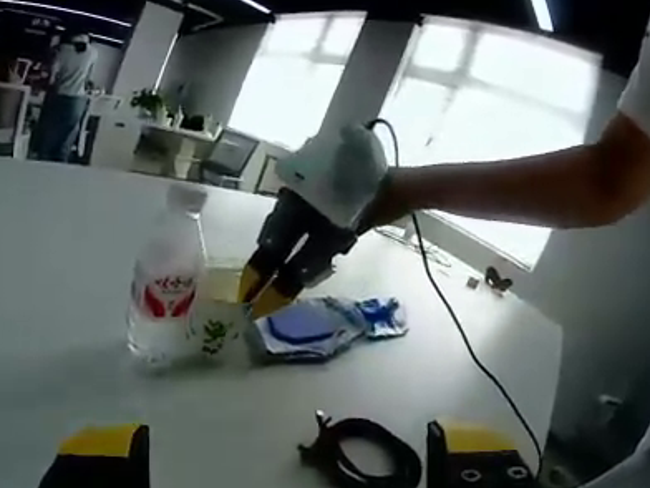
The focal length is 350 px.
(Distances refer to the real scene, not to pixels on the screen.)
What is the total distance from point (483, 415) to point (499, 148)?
239.7 cm

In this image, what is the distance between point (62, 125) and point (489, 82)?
130.12 inches

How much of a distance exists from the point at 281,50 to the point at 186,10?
2.439 meters

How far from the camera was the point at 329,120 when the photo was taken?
3.332m

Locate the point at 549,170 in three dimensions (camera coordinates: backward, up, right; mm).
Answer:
(-267, 71, 206)

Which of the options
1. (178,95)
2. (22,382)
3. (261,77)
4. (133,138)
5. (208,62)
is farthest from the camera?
(178,95)

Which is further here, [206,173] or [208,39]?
[208,39]

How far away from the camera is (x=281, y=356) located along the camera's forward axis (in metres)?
0.386

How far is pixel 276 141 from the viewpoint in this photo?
3817 millimetres

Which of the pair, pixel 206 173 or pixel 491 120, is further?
pixel 206 173

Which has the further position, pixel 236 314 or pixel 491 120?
pixel 491 120

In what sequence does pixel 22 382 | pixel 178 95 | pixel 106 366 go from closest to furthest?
pixel 22 382
pixel 106 366
pixel 178 95

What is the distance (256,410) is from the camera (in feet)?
0.968

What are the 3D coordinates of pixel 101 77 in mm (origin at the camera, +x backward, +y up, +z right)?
(-4476, 2908, -3596)

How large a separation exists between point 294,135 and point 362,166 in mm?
3652

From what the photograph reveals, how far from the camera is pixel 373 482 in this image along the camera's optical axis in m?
0.250

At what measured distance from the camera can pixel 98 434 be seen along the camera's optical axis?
79 mm

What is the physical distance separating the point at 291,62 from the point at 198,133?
155.0 centimetres

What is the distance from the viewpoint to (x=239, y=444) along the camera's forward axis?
0.249m

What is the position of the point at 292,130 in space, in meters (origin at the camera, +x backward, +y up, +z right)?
(-3.731, 1.267, -0.338)

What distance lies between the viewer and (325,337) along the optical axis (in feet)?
1.540

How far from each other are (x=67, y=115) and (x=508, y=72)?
3390mm

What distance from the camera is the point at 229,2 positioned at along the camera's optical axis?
4161mm
